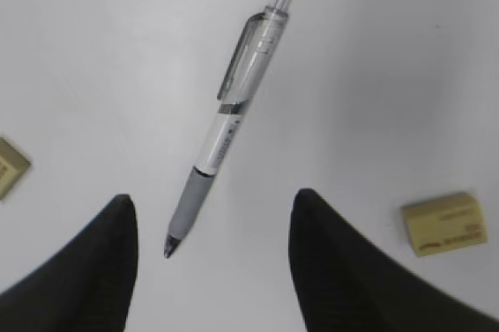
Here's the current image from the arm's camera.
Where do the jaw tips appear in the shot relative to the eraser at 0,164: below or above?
Below
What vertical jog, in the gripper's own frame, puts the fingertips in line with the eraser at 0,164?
Down 3.1 centimeters
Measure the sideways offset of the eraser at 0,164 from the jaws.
Left 10.6 centimeters
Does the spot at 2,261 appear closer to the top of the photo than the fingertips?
No
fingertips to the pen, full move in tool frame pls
Right 2.4 centimeters, up 3.5 centimeters and forward 9.5 centimeters
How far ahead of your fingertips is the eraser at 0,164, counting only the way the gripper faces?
9.6 centimeters
